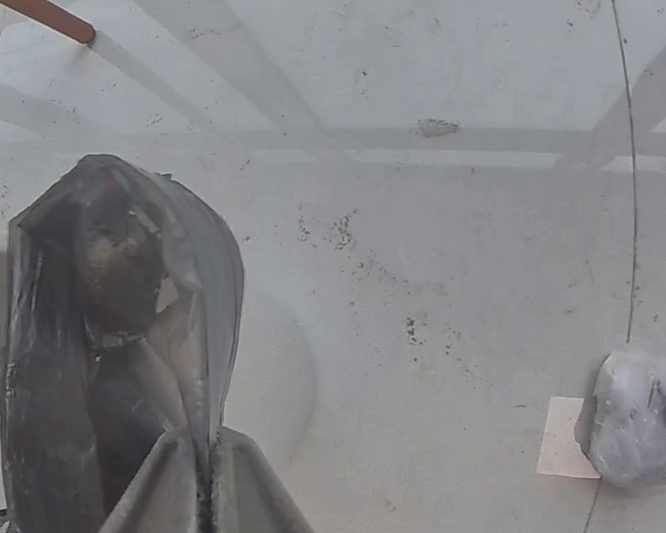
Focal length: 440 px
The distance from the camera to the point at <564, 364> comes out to 32.8 centimetres.
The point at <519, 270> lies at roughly 33.4 centimetres from the camera.
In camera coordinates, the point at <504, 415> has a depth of 33.8 centimetres.
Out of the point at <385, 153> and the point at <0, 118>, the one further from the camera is the point at <0, 118>.
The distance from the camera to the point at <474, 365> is 34.3 centimetres.
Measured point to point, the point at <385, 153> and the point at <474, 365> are 18.0 centimetres apart.
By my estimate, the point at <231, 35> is 38.8 centimetres from the camera.
